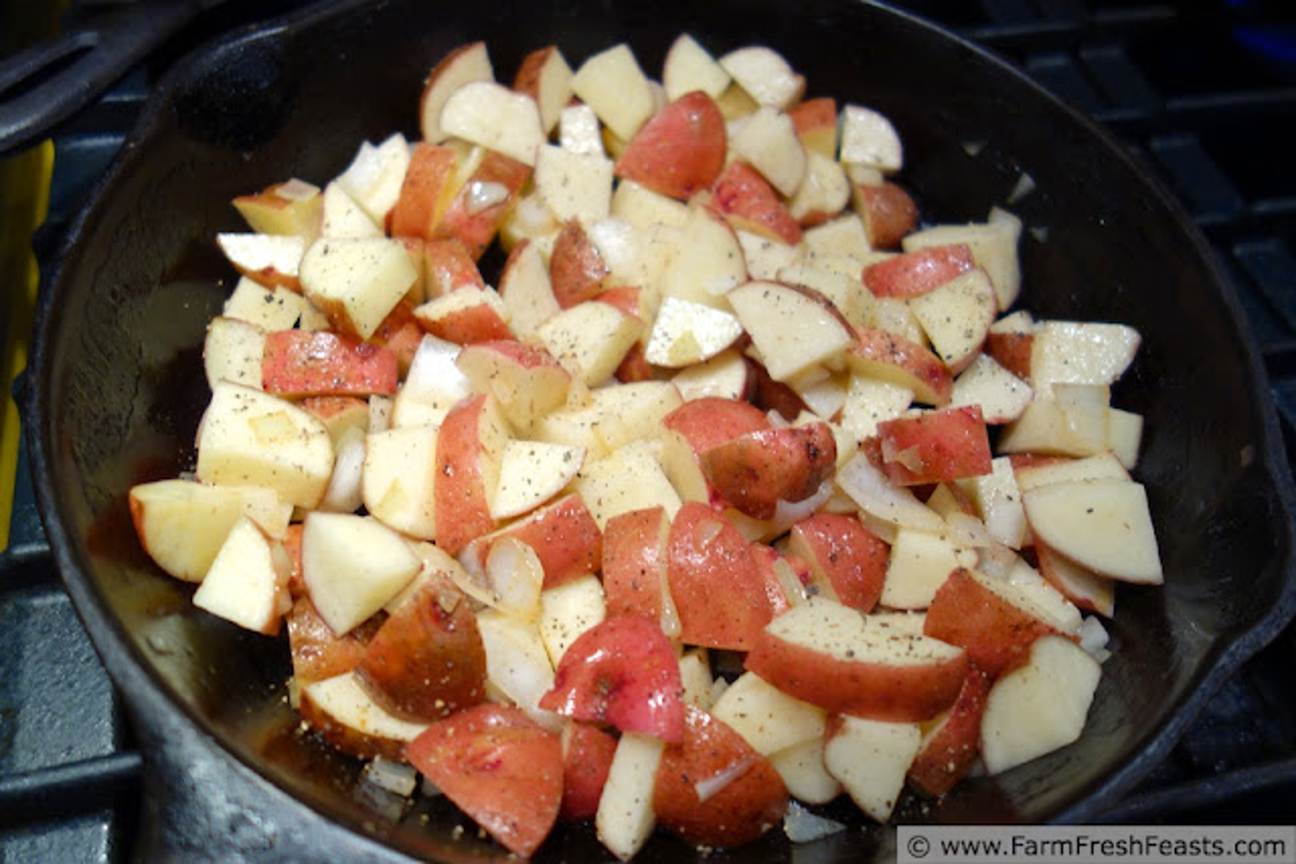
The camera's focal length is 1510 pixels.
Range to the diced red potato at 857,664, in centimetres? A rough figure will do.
33
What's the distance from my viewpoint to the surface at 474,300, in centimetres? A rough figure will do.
40
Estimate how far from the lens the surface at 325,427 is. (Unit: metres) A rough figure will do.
0.38
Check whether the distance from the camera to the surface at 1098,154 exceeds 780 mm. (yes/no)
No.
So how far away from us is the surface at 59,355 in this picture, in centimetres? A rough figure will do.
35
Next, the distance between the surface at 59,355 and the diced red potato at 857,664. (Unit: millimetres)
194
